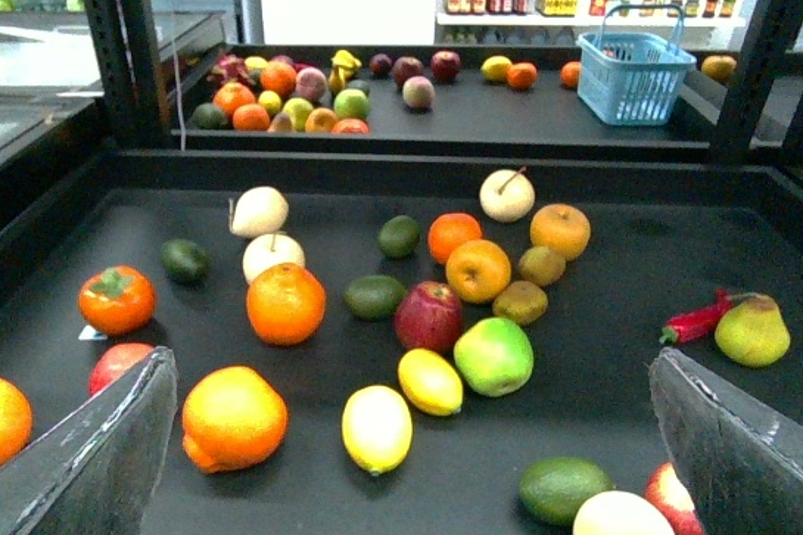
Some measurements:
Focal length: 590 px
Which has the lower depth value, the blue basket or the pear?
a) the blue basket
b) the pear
b)

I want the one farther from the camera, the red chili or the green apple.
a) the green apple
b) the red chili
b)

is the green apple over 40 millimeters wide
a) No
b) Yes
b)

